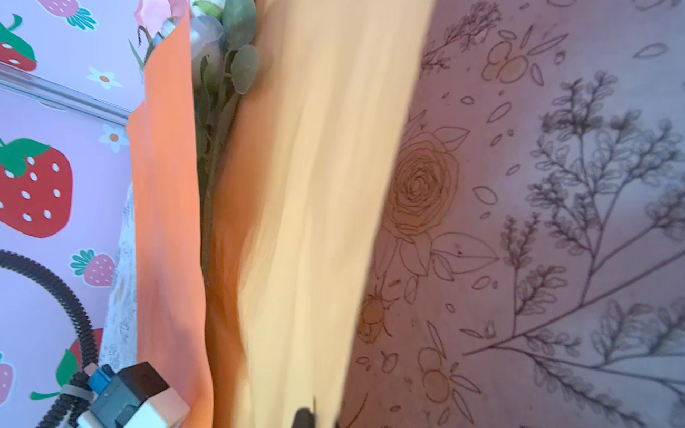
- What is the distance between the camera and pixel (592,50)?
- Pixel (592,50) sits about 11 centimetres away.
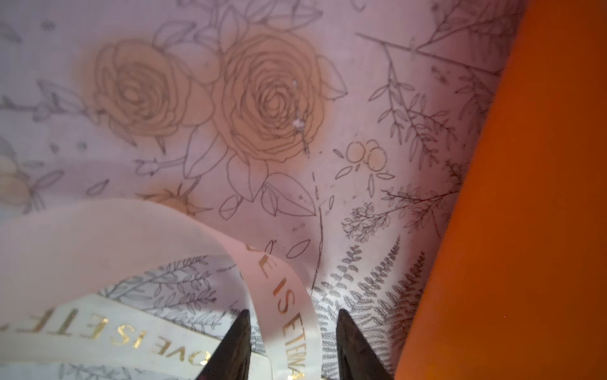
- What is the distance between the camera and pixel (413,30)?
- Pixel (413,30) sits about 8 centimetres away.
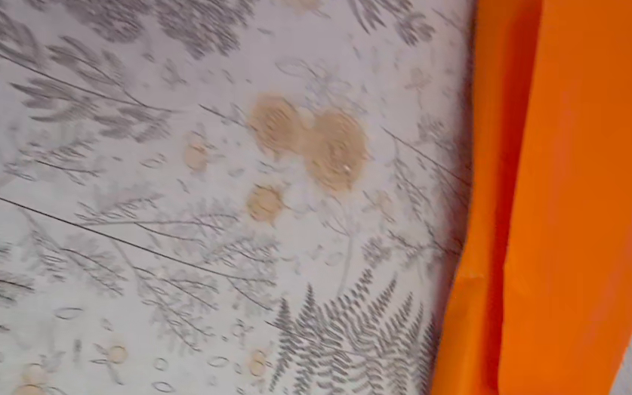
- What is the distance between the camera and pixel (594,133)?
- Pixel (594,133) sits about 36 centimetres away.
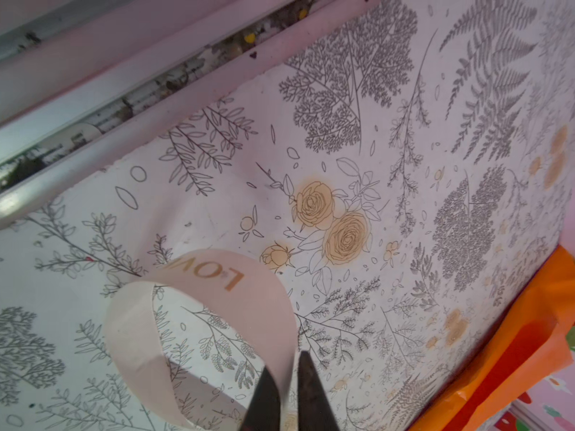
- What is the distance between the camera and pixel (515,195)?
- Pixel (515,195) sits about 27 centimetres away.
